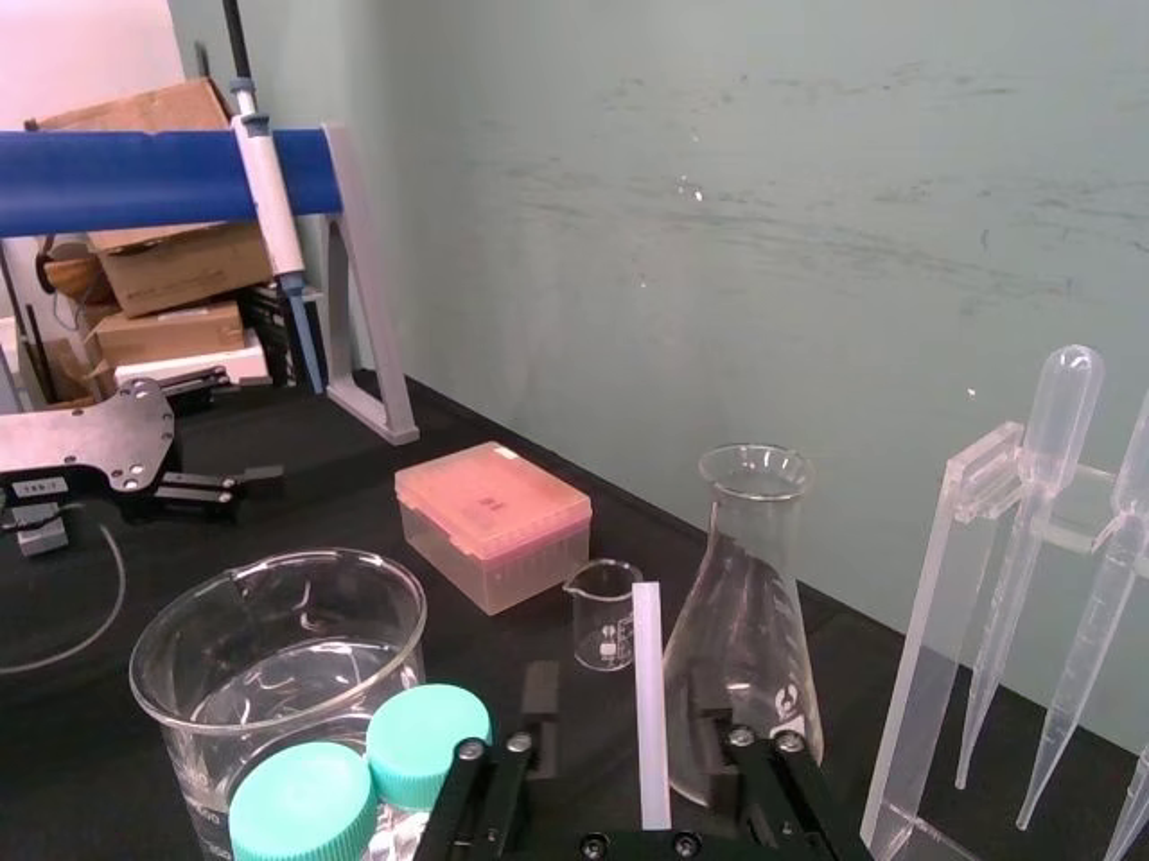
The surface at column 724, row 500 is 143 millimeters above the table.
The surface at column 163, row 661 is 111 millimeters above the table.
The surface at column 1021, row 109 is 279 millimeters above the table.
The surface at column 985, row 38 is 328 millimeters above the table.
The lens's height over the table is 276 millimeters.
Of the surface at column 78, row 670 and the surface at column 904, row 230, the surface at column 904, row 230 is higher.
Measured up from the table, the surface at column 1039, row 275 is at 164 millimeters.
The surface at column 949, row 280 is 150 millimeters above the table.
